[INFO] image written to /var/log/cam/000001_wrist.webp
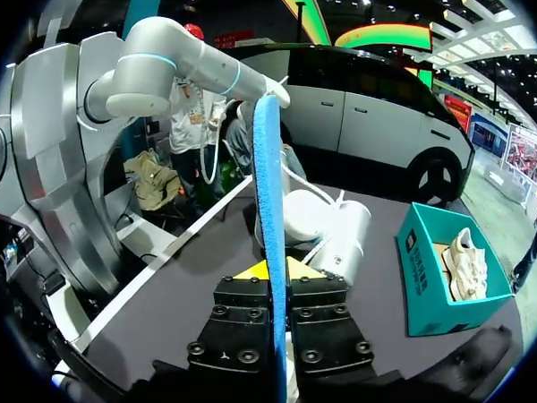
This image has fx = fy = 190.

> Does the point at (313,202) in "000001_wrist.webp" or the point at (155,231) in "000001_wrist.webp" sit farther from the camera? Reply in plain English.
I'd go with the point at (155,231) in "000001_wrist.webp".
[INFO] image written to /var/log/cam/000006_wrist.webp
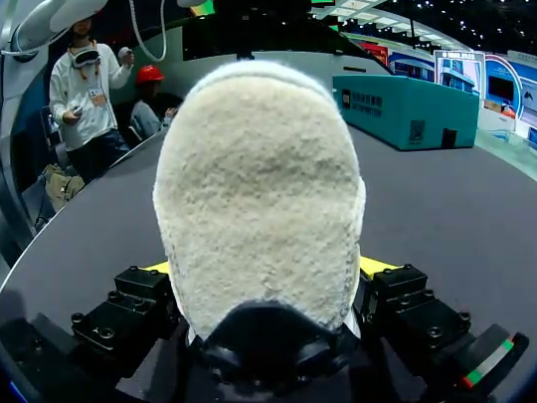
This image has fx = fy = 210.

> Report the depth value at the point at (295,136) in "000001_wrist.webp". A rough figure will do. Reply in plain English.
Estimated at 245 cm.
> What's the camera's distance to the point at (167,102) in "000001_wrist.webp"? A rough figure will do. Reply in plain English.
Its depth is about 27 cm.
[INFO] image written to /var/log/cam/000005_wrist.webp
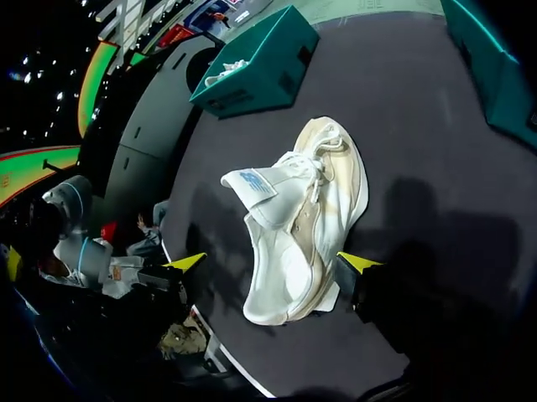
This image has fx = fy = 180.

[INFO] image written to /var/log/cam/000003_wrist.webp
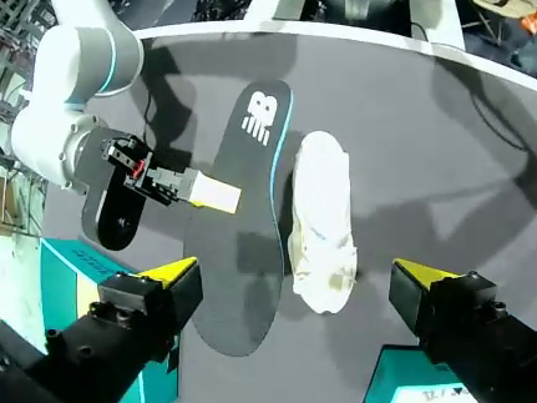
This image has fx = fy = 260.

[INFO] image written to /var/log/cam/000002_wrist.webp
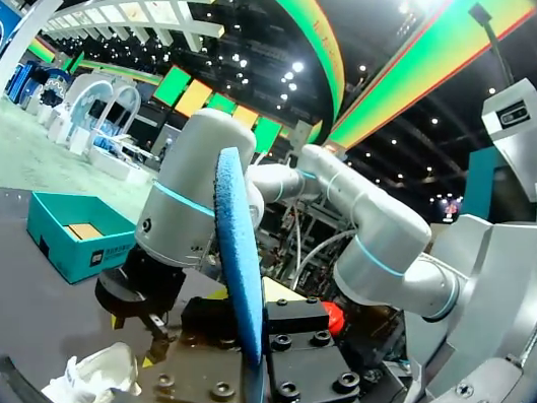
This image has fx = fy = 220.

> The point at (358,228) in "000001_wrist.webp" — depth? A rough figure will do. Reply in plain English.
It's 35 cm away.
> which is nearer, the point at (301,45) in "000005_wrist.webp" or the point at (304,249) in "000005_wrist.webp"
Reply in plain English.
The point at (304,249) in "000005_wrist.webp" is in front.
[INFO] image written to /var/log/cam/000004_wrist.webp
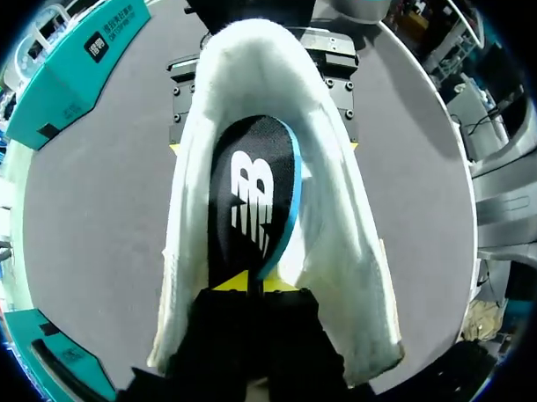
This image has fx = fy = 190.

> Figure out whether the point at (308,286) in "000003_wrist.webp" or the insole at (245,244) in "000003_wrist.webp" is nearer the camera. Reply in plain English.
The insole at (245,244) in "000003_wrist.webp" is nearer the lens.
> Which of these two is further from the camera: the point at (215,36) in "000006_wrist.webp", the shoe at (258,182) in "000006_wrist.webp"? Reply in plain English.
The point at (215,36) in "000006_wrist.webp" is further away.
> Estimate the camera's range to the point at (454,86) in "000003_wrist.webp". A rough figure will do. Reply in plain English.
Close to 42 cm.
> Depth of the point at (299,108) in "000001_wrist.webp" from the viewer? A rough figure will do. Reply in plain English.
Somewhere near 224 cm.
